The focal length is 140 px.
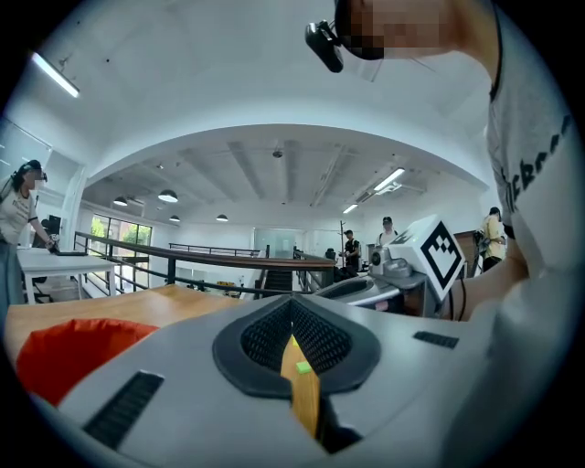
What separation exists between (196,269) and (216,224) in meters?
2.098

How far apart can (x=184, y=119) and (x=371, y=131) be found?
2.051 metres

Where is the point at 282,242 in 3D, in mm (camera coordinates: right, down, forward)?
(-318, 587, 5765)

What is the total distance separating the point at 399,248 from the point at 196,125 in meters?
1.825

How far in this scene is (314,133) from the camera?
1.153m

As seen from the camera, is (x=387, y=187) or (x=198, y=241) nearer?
(x=387, y=187)

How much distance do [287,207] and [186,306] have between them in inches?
219.31

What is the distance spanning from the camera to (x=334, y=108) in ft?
3.608

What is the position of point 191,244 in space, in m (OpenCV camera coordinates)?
(-4.388, 0.701, 5.319)

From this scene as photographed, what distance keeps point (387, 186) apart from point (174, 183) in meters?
6.952

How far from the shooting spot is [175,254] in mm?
910

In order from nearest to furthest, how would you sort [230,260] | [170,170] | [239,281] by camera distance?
[230,260] → [170,170] → [239,281]

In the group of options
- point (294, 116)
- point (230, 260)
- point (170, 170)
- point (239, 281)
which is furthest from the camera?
point (239, 281)

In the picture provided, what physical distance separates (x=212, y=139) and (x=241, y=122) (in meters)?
0.381

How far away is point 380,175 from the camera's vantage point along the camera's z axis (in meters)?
3.411

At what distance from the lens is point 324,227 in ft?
18.524

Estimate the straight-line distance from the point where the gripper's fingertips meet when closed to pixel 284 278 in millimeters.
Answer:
5911

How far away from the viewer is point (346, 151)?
111.41 inches

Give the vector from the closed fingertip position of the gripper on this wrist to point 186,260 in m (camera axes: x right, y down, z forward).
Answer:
(-0.821, 0.200, 0.808)

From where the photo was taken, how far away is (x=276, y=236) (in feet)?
18.951

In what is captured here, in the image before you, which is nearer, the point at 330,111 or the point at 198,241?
the point at 330,111

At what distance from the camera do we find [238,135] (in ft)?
3.844

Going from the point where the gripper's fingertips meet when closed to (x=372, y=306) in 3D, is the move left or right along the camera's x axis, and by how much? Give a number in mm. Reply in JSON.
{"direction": "right", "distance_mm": 71}

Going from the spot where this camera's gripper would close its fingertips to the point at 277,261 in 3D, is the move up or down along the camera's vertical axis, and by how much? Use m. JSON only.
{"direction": "down", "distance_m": 0.172}

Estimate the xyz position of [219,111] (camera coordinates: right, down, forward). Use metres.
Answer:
(-0.751, -1.257, 1.097)

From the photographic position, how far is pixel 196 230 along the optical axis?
541.7cm

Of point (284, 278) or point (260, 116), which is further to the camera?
point (284, 278)
